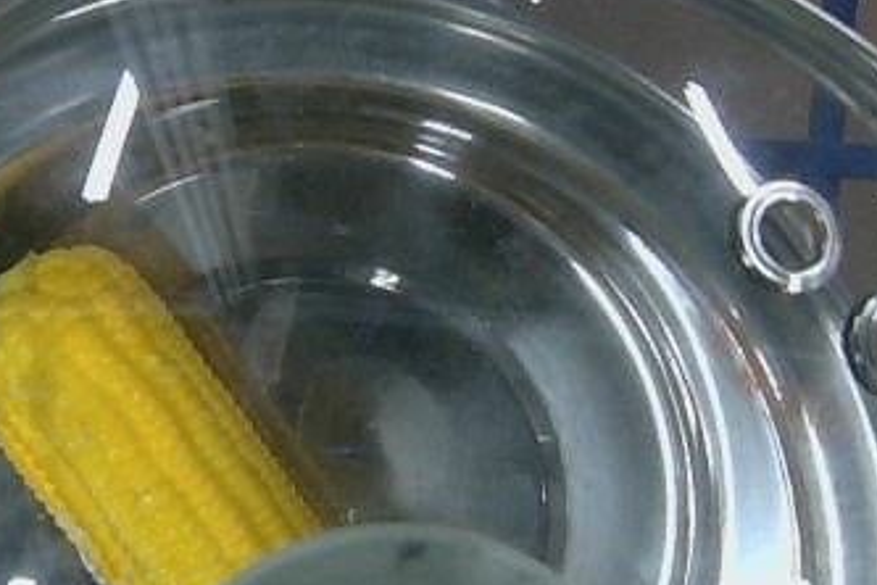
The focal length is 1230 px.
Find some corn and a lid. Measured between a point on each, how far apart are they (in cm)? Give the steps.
Corn: at (88, 383), depth ≈ 26.6 cm
Lid: at (833, 328), depth ≈ 23.2 cm
Gap in the image plane ≈ 14.8 cm
Depth gap = 26.6 − 23.2 = 3.4 cm
Distance = √(gap in the image plane² + depth gap²) = √(14.8² + 3.4²) = 15.2 cm
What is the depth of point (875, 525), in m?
0.24
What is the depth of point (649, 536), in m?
0.28
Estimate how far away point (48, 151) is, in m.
0.23
